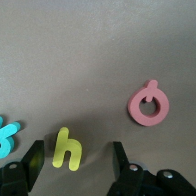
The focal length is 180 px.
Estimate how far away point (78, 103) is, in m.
0.154
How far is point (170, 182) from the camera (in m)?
0.097
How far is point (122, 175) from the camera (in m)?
0.104
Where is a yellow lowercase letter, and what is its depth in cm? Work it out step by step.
Pixel: (67, 148)
Edge pixels: (55, 146), (82, 151)
Apparent size = √((82 - 55)² + (151 - 146)²) = 27 px
True size ≈ 2.3 cm
Distance from the camera = focal length · true size / apparent size = 180 · 2.3 / 27 = 15.3 cm
